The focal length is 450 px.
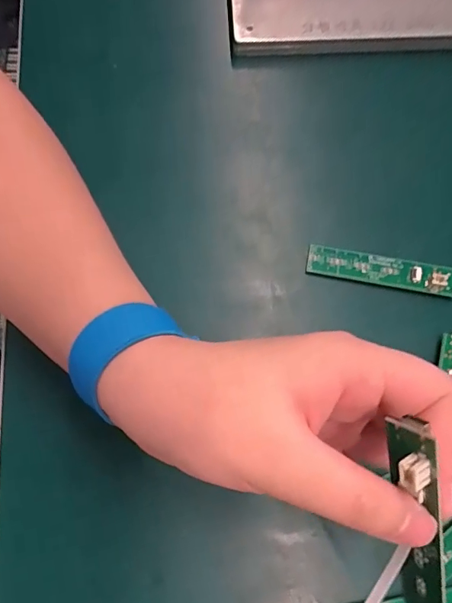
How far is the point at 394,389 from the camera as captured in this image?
14.4 cm

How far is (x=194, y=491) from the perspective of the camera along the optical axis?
0.683ft

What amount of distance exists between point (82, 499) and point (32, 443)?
0.039 meters

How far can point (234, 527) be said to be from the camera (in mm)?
207

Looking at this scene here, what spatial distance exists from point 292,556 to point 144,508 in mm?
77

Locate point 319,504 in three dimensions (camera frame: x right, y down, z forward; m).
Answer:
(0.028, 0.063, 0.129)

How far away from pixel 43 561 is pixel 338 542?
144mm

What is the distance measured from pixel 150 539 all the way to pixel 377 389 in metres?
0.135

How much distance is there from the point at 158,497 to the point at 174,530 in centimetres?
1.8

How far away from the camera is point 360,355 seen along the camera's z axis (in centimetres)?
14.7

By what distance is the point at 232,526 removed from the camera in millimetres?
207

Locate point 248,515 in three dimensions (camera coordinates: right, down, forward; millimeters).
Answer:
(11, 109, 208)

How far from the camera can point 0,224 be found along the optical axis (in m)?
0.203

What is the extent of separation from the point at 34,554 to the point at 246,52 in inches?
12.64

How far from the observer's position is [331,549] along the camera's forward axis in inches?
7.99

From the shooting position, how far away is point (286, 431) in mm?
133

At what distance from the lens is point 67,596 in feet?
0.608

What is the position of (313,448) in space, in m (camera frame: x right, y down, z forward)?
(0.026, 0.046, 0.132)
